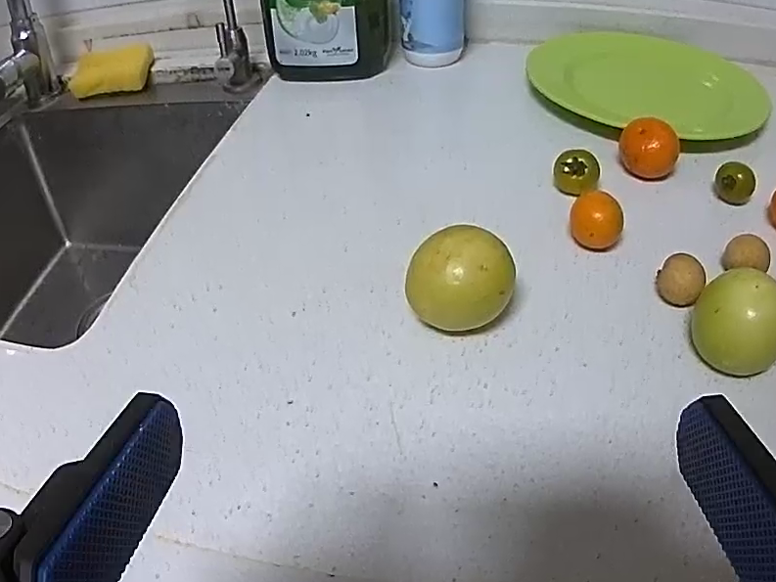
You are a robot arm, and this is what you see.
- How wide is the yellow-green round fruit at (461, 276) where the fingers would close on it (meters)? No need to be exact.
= 0.05
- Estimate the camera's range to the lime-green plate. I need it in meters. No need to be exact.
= 0.52
